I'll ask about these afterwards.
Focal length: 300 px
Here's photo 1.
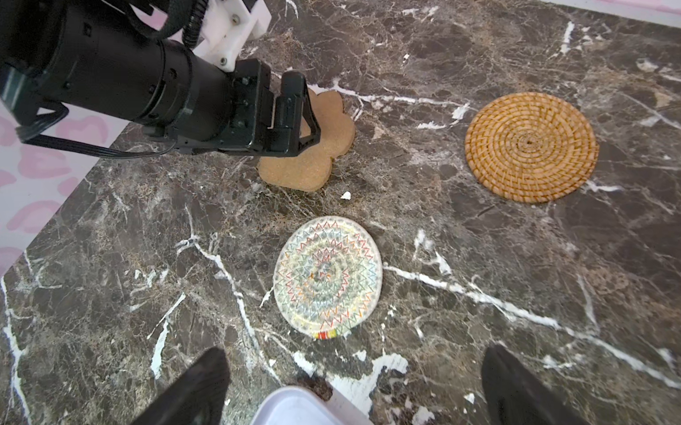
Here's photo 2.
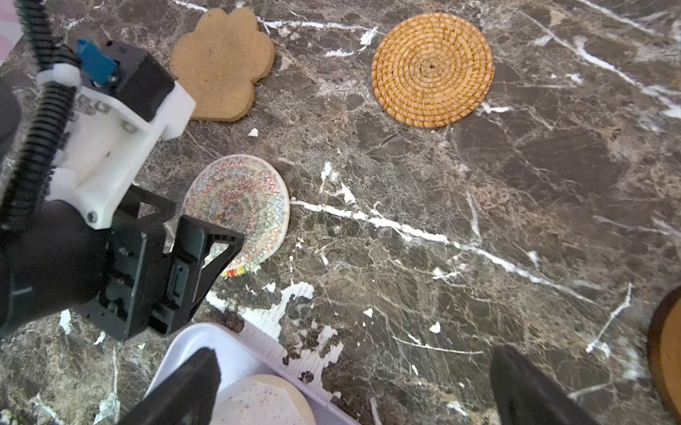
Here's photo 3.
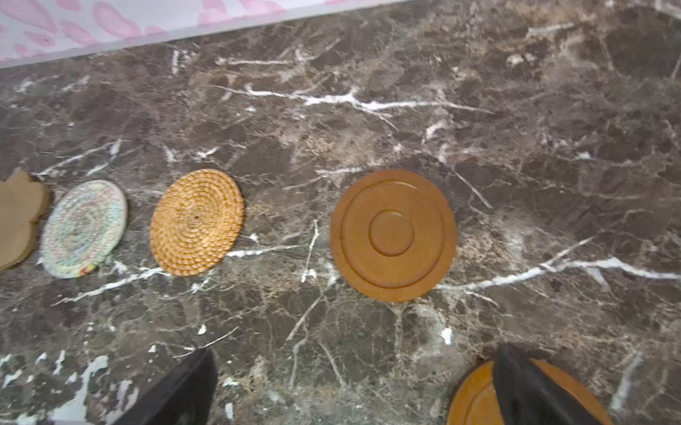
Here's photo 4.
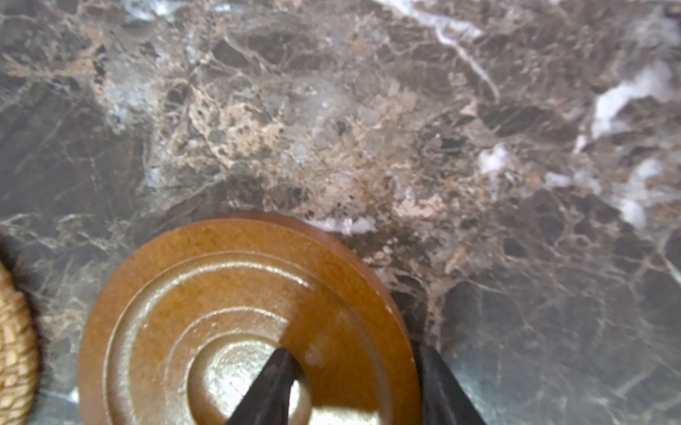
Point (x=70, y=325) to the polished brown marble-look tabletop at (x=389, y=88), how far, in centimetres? 13.6 cm.
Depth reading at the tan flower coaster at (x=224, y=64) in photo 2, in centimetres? 30.4 cm.
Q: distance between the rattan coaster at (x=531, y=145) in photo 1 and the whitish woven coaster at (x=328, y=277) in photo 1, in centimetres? 21.8 cm.
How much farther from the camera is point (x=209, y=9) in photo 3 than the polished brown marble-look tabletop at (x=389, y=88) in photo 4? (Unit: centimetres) 32.3 cm.
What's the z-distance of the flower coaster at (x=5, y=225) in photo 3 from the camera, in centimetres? 37.8 cm.
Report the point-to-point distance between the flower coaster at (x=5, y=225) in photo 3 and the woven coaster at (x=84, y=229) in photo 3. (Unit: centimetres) 12.1 cm.
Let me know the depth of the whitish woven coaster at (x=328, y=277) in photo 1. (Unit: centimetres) 28.5 cm.
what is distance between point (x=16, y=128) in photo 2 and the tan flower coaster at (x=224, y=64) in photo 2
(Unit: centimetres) 24.0 cm.
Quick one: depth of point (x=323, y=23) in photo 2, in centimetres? 29.5 cm.
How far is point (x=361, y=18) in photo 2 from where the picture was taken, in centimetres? 28.6 cm.
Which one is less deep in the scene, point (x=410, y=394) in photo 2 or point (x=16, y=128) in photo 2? Point (x=16, y=128) in photo 2.
